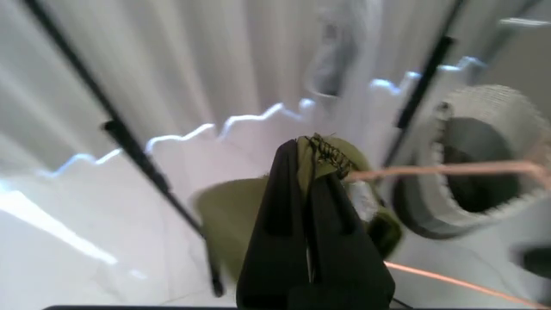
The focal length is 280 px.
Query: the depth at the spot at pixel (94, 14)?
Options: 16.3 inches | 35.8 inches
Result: 35.8 inches
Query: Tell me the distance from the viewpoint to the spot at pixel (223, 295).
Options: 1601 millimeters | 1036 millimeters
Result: 1036 millimeters
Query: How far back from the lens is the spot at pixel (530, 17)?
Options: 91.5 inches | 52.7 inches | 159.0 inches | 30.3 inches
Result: 52.7 inches
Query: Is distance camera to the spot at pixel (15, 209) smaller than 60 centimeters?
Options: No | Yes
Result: No
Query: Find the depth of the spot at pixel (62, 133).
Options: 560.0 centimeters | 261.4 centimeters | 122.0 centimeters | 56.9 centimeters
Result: 122.0 centimeters
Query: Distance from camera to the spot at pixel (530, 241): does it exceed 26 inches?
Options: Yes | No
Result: Yes
